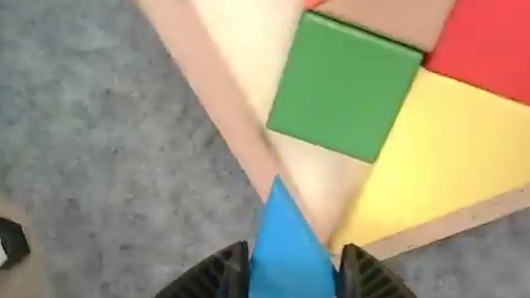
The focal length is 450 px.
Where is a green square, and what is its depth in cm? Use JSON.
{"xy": [344, 85], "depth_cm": 12.8}
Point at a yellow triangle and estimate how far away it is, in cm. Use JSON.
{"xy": [465, 156], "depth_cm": 13.9}
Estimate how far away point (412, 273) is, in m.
0.171
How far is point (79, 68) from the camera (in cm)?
13.8
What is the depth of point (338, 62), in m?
0.125
